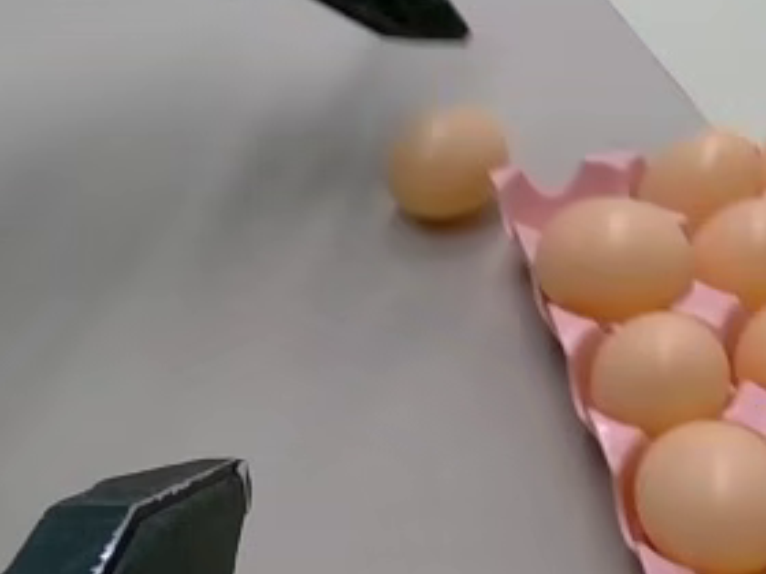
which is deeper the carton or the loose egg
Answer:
the loose egg
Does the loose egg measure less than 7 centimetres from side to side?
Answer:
yes
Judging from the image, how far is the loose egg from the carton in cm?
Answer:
about 15.5 centimetres
